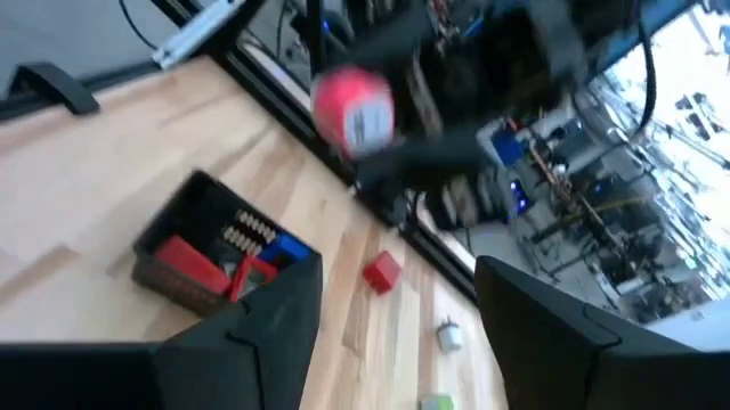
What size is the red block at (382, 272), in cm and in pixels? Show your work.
Real size: about 4.4 cm
Edge pixels: (373, 262), (394, 285)
Size in pixels = sqrt((394 - 373)^2 + (285 - 262)^2) = 31 px
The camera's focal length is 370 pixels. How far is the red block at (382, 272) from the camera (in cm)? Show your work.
Distance = focal length * real size / size in pixels = 370 * 4.4 / 31 = 52.5 cm
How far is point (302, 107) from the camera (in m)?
0.65
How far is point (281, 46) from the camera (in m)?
0.72
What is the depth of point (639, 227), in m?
4.52
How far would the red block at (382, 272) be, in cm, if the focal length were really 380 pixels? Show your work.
Distance = focal length * real size / size in pixels = 380 * 4.4 / 31 = 53.9 cm
